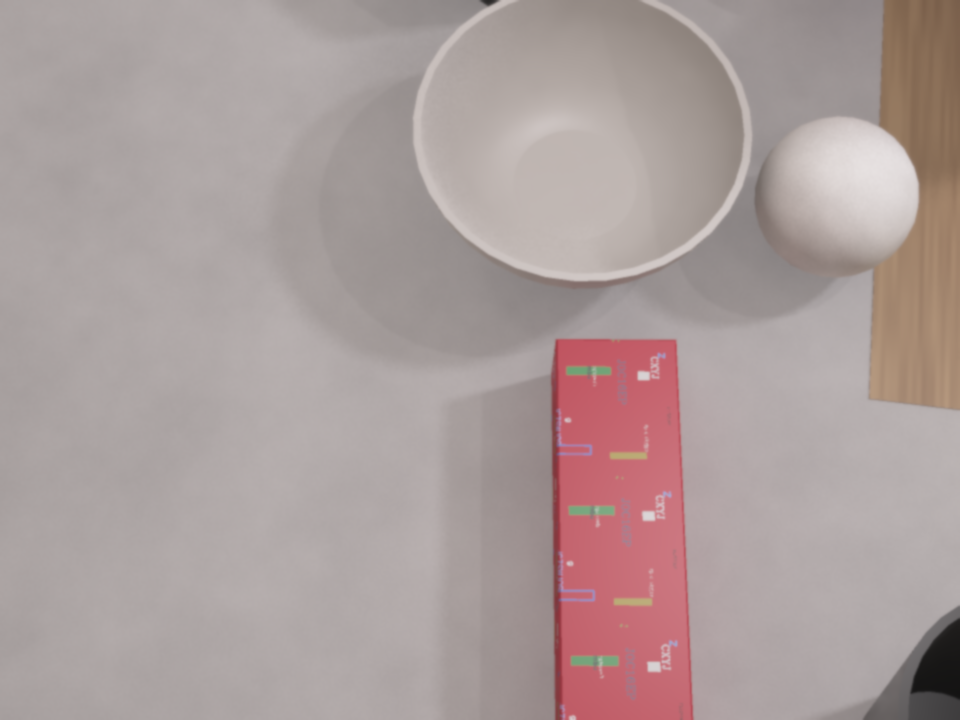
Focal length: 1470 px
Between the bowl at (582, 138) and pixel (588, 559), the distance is 19.2 cm.
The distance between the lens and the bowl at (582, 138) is 61.8 cm.
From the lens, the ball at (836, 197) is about 54.7 cm away.
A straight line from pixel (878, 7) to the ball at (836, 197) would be 14.4 cm long.
